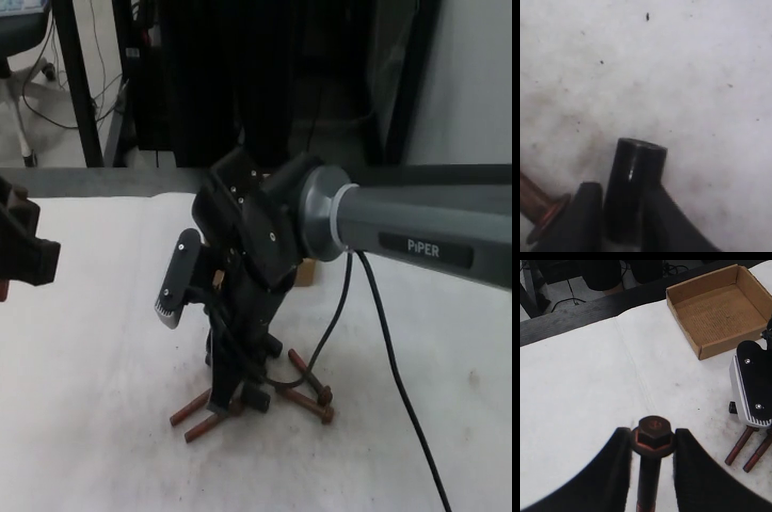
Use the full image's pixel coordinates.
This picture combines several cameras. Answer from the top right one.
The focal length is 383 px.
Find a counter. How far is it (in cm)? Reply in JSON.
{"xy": [747, 50], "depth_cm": 14.7}
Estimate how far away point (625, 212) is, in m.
0.123
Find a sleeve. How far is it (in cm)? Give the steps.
Position in the image: (635, 176)
Endpoints: (620, 243), (643, 142)
Span in pixels = sqrt((643 - 620)^2 + (243 - 142)^2) = 104 px
Real span: about 3.4 cm
Depth = focal length * real span / span in pixels = 383 * 3.4 / 104 = 12.5 cm
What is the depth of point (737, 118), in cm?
14.6
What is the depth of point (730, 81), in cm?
14.6
